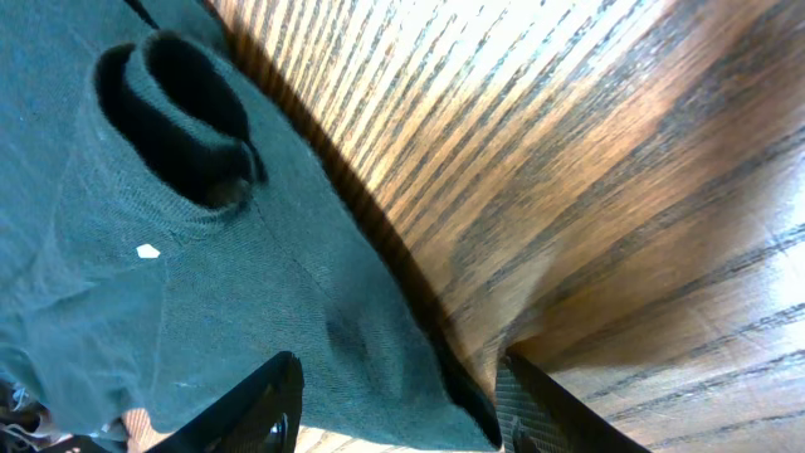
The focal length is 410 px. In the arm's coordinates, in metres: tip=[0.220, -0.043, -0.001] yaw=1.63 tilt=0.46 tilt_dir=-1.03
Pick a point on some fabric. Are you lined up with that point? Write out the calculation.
Fabric: at (160, 164)
Going straight down, the gripper lands at: (405, 359)
Error right in the image ≈ -0.057 m
Error up in the image ≈ 0.043 m
Image right, in the arm's axes = (cos(yaw), sin(yaw)) = (cos(1.63), sin(1.63)) = (-0.059, 0.998)
Image up, in the arm's axes = (-sin(yaw), cos(yaw)) = (-0.998, -0.059)
Move = error right × image right + error up × image up = -0.057 × (-0.059, 0.998) + 0.043 × (-0.998, -0.059) = (-0.040, -0.059) m
New position = tip + move = (0.220, -0.043) + (-0.040, -0.059) = (0.180, -0.102) m
Length of the move = √((-0.040)² + (-0.059)²) = 0.071 m
Lined up (within 0.02 m)? 0.071 ≥ 0.02, so no
